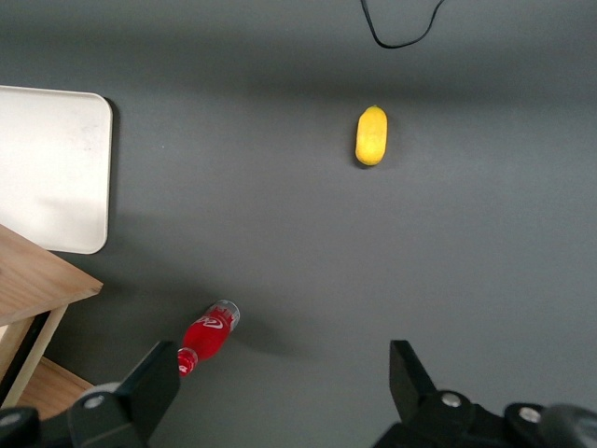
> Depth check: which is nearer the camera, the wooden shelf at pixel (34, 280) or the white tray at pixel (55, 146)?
the wooden shelf
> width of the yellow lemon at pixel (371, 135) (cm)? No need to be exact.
roughly 4 cm
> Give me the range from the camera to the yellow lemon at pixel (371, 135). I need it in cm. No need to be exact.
roughly 53 cm
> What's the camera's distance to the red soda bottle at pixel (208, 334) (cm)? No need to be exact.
roughly 49 cm
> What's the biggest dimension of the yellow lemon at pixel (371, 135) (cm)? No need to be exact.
roughly 9 cm
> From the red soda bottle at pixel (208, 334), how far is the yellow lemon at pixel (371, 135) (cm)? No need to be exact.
roughly 37 cm
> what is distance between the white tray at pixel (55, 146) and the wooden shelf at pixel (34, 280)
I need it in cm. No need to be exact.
roughly 33 cm
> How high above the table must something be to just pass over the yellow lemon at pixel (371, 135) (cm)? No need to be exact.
roughly 5 cm
